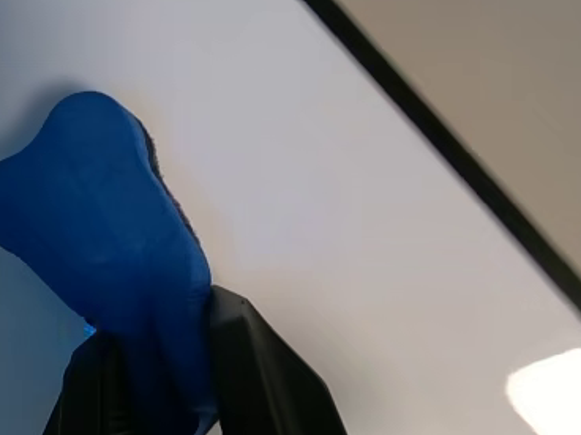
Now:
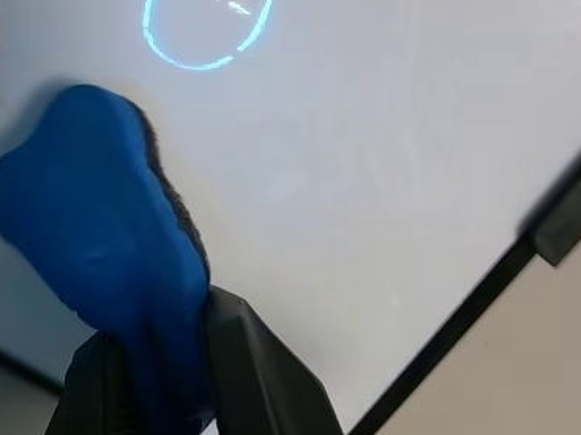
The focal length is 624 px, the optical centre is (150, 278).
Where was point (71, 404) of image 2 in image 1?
on the gripper
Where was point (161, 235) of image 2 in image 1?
moved
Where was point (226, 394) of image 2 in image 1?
on the gripper
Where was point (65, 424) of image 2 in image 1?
on the gripper
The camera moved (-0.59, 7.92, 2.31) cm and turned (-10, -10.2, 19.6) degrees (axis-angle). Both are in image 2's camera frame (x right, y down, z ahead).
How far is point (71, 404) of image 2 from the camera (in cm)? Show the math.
Same point in image 1: it moves with the camera, so can't triangulate
Estimated depth ≈ 10.5 cm
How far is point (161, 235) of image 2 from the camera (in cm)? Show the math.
Same point in image 1: it moved, so can't triangulate
Estimated depth ≈ 12.1 cm
